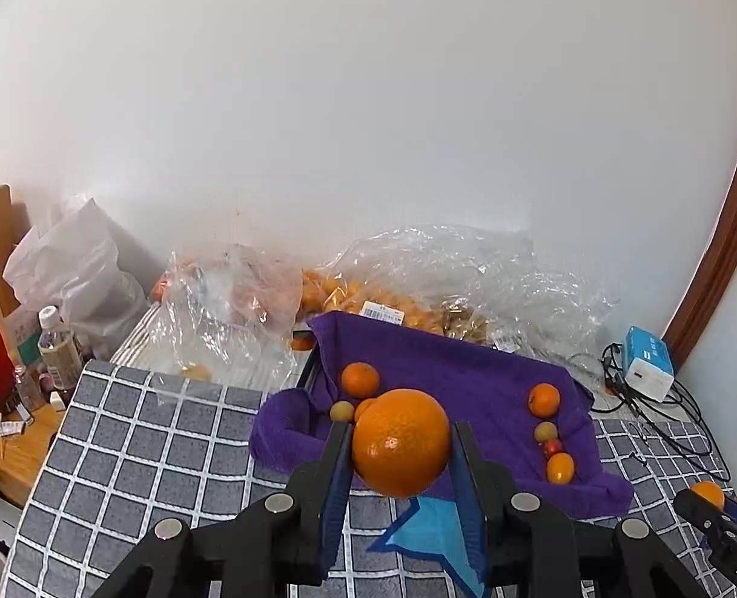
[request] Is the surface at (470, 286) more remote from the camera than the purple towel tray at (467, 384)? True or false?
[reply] true
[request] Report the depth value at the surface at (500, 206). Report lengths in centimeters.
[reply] 52.6 cm
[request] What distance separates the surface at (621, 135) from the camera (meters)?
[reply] 0.452 m
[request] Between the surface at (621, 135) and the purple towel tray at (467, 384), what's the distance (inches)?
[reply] 18.3 in
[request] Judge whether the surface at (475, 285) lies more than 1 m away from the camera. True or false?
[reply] false
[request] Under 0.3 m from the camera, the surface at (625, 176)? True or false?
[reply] false
